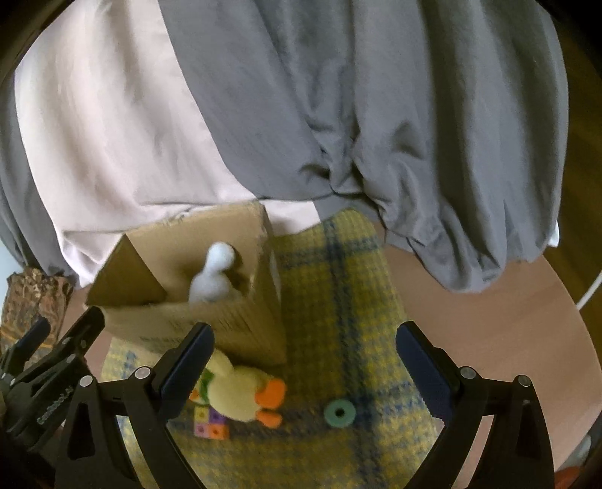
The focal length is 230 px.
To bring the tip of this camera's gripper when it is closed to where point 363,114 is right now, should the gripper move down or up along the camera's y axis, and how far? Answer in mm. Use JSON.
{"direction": "up", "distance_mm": 217}

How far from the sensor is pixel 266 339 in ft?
0.705

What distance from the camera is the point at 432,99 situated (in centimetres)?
28.1

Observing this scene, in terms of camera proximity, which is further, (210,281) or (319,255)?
(319,255)

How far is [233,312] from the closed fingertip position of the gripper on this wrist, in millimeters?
73

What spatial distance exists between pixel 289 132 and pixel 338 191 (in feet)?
0.530

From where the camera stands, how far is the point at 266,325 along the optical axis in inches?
8.05

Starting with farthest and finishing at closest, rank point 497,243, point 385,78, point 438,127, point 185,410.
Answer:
point 438,127 > point 497,243 > point 185,410 > point 385,78

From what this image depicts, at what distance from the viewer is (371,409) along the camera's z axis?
0.716 ft

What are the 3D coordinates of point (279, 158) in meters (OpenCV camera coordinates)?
(-0.038, -0.158, 0.341)

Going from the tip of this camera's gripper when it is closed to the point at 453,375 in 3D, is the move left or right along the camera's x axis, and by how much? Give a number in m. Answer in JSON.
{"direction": "right", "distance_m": 0.052}

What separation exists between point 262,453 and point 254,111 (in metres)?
0.441

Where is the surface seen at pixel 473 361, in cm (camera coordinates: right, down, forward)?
(23.2, 14.1, 23.3)

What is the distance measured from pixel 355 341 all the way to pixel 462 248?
225mm

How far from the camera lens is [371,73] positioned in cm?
20.5

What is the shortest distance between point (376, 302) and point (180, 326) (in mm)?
259

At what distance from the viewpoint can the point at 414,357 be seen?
0.086 m

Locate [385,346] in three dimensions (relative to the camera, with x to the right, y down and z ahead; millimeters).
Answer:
(105, 114, 274)

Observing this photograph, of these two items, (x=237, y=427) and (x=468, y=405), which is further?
(x=237, y=427)

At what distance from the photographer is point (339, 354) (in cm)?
27.7

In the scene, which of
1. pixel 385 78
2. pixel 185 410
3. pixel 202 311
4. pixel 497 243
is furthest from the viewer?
pixel 497 243

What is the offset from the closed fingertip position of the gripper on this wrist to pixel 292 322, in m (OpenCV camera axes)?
(-0.018, 0.053, 0.192)

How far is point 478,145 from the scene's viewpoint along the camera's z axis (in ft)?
0.695

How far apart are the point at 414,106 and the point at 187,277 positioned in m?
0.441

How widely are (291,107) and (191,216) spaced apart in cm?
20.1

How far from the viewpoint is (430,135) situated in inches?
12.83

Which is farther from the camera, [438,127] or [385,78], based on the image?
[438,127]
